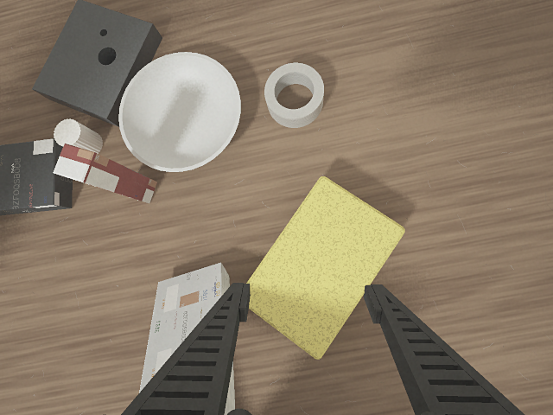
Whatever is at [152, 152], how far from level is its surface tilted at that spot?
43°
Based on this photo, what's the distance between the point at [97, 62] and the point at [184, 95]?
7.9 centimetres
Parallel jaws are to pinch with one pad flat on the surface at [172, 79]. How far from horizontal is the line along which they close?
52°
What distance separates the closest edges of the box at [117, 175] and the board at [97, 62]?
4.8 centimetres
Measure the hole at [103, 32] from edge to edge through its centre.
0.7 centimetres
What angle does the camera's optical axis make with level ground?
80°
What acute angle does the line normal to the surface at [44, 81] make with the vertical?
0°
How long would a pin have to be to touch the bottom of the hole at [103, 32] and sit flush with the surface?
0.4 centimetres
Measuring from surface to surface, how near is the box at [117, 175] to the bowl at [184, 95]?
0.8 centimetres
